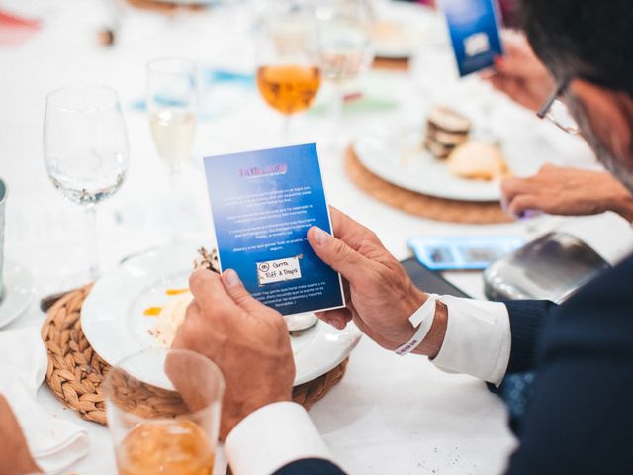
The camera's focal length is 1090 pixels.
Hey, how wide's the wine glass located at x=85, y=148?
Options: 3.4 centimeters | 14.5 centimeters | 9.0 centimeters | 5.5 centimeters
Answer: 9.0 centimeters
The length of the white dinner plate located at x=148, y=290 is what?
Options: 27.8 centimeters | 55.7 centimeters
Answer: 27.8 centimeters
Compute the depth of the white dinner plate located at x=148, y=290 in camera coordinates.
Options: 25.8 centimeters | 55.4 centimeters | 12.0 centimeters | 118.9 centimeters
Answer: 118.9 centimeters
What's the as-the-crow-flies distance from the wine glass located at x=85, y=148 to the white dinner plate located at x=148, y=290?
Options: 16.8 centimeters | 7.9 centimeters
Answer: 16.8 centimeters
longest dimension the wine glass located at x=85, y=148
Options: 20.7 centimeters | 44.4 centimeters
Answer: 20.7 centimeters
